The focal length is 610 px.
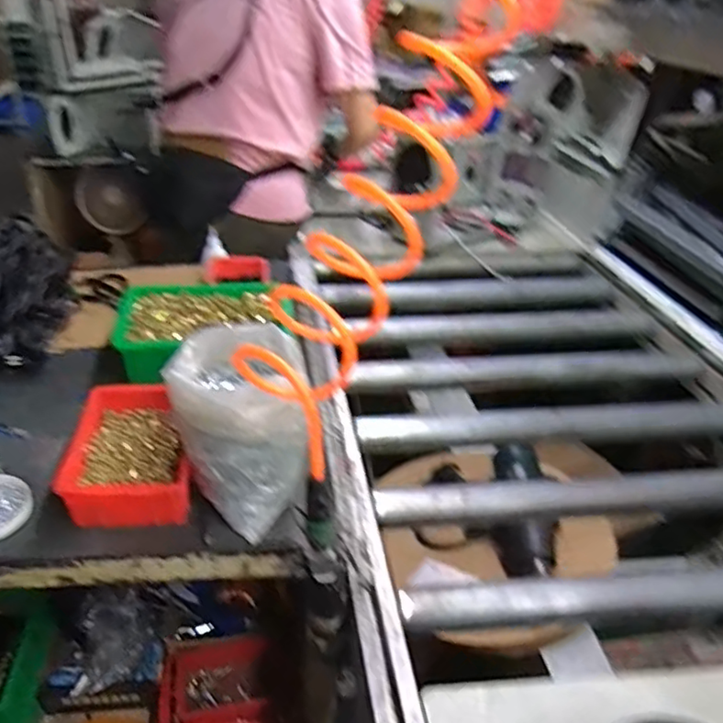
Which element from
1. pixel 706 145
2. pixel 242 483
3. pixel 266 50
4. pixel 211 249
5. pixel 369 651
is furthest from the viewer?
pixel 706 145

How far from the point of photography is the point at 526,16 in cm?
180.0

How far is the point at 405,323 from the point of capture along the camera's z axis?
46.61 inches

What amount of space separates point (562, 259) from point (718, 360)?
1.635ft

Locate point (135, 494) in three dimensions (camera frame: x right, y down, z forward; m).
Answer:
(-0.235, 0.138, 0.597)

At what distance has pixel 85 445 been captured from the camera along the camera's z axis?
26.50 inches

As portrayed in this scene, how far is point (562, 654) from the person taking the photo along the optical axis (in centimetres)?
78.7

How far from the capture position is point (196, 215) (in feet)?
4.568

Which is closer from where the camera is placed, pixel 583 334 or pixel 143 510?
pixel 143 510

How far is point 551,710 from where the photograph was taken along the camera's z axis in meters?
0.485

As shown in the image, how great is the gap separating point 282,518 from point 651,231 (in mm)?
1089

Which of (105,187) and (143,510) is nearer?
(143,510)

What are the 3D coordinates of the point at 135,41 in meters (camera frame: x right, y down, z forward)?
(-0.837, -1.136, 2.366)

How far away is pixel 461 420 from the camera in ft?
2.961

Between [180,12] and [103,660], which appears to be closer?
[103,660]

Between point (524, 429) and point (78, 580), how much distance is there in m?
0.638

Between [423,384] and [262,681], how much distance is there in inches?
21.08

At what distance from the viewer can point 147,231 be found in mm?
2251

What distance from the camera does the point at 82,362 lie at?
3.024 ft

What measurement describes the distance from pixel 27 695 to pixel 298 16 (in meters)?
1.263

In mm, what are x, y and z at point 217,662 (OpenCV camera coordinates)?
(-220, 463, 856)

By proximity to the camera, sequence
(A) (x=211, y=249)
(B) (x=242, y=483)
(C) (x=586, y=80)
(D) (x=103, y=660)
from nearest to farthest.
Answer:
(B) (x=242, y=483), (D) (x=103, y=660), (A) (x=211, y=249), (C) (x=586, y=80)

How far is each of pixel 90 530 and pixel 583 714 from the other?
507 millimetres
